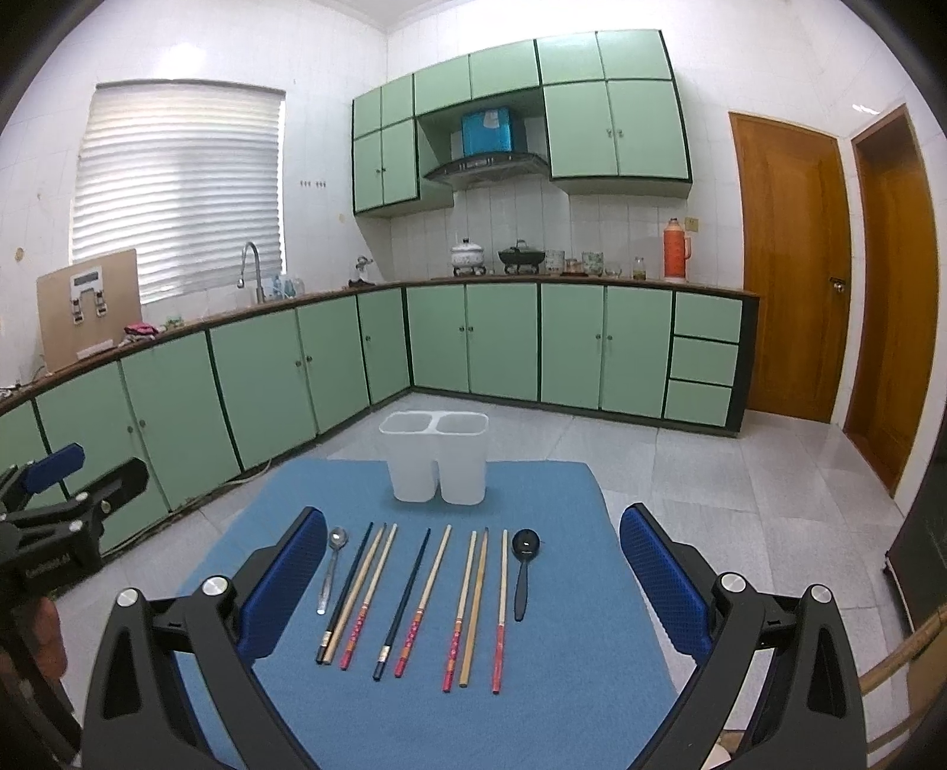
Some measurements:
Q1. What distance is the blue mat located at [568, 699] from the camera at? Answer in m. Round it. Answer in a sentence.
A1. The camera sees the blue mat located at [568, 699] at a depth of 0.24 m.

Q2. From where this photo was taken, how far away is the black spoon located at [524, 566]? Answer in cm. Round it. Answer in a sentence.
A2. The distance between the lens and the black spoon located at [524, 566] is 41 cm.

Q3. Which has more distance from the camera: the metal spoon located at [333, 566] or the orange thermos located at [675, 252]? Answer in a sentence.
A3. Between the metal spoon located at [333, 566] and the orange thermos located at [675, 252], the one that lies farther from the camera is the orange thermos.

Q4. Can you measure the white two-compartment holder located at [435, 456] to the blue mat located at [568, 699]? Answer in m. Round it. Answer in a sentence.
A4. The white two-compartment holder located at [435, 456] and the blue mat located at [568, 699] are 0.36 m apart.

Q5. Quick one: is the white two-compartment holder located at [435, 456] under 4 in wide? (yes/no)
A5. No

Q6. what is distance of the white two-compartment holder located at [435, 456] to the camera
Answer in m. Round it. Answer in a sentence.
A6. The white two-compartment holder located at [435, 456] sits 0.51 m from the camera.

